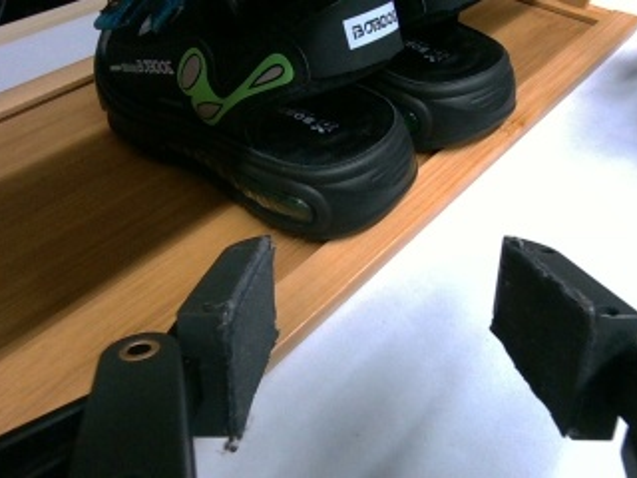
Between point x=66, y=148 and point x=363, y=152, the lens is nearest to point x=363, y=152.
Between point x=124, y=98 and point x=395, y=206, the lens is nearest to point x=395, y=206.
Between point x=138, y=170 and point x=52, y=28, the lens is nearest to point x=138, y=170.
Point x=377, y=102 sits 18.1 cm from the camera.
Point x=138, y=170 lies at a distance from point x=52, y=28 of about 20.0 cm.
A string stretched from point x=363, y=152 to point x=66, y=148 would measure 15.9 cm.
